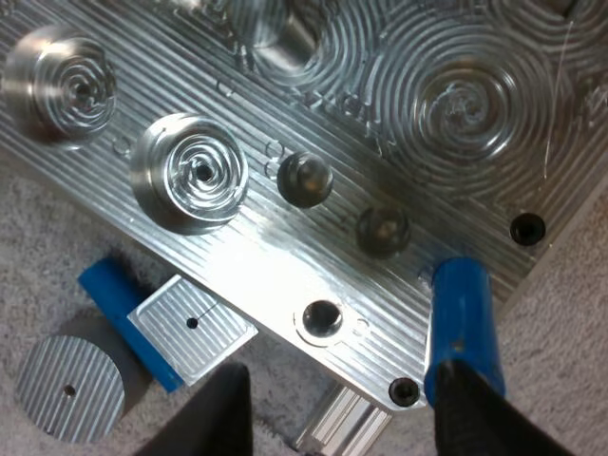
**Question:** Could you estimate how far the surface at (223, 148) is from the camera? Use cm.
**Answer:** 19.4 centimeters

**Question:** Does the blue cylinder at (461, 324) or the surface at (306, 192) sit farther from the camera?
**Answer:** The surface at (306, 192)

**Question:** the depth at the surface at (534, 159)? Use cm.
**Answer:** 18.1 centimeters

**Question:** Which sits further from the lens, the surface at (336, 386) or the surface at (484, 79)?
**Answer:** The surface at (336, 386)

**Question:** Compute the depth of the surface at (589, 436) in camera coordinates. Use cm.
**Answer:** 25.2 centimeters

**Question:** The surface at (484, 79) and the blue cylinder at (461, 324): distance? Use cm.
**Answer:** 7.7 centimeters

